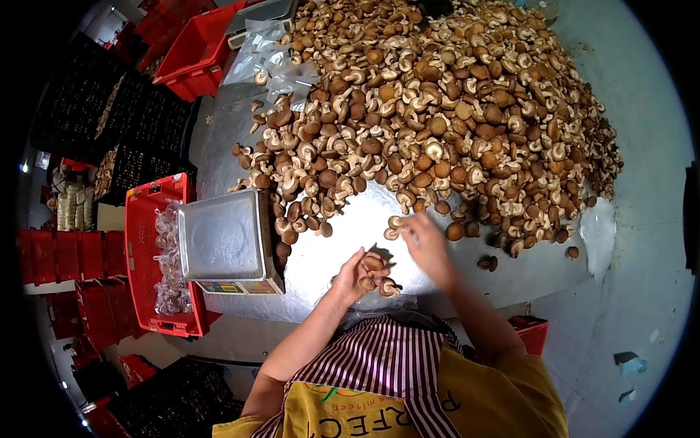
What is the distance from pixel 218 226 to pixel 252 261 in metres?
0.154

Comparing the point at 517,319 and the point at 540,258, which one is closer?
the point at 540,258

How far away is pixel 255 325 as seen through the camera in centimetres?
141.9

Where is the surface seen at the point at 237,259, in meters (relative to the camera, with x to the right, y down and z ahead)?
(-0.334, 0.112, 0.546)

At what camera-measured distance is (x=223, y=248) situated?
1.812 ft

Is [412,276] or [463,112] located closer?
[463,112]

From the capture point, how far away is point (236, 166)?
67.3 centimetres

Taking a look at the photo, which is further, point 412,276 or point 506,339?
point 412,276

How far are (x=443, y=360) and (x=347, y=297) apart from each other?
0.860 feet

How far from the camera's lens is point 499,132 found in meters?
0.456

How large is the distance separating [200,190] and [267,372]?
0.680m

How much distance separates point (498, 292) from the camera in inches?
22.46

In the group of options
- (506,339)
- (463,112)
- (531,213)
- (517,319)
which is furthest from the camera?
(517,319)

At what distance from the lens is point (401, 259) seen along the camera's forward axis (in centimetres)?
60.2

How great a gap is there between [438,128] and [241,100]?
0.722 meters

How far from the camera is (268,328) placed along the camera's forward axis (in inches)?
57.46

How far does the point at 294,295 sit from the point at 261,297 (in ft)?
0.384

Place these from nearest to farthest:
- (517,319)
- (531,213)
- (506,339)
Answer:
(506,339)
(531,213)
(517,319)

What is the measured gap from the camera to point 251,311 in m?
0.633

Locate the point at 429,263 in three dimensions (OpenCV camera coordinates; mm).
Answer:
(137, 87, 416)

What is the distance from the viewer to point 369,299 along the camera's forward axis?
54.5cm

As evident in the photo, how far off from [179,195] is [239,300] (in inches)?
22.83

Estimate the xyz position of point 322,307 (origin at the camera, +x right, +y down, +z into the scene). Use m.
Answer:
(-0.076, 0.187, 0.445)
